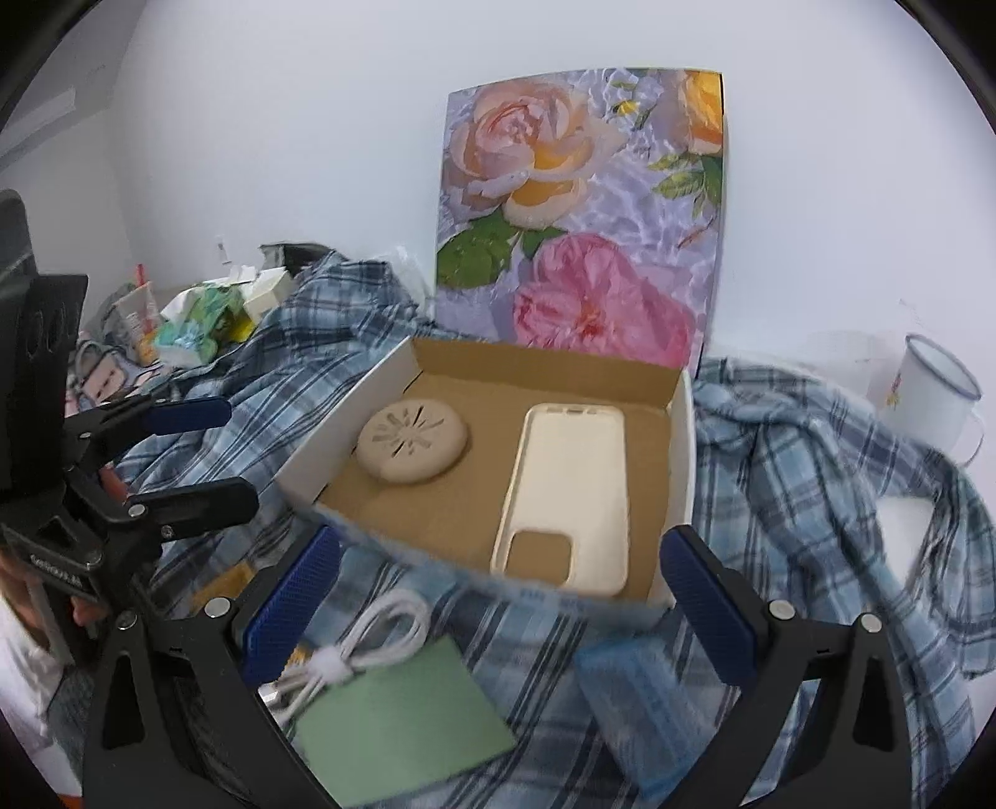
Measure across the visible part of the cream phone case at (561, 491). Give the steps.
Actual span ≈ 7.8 cm
Edge pixels: (510, 480), (629, 507)
Span in pixels = √((629 − 510)² + (507 − 480)²) = 122 px
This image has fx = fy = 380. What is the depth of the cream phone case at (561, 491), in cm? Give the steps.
Distance from the camera = focal length × actual span / span in pixels = 380 × 7.8 / 122 = 24.3 cm
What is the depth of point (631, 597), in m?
0.175
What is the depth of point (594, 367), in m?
0.288
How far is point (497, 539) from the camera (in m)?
0.206
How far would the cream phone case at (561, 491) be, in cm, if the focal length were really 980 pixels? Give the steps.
Distance from the camera = focal length × actual span / span in pixels = 980 × 7.8 / 122 = 62.7 cm
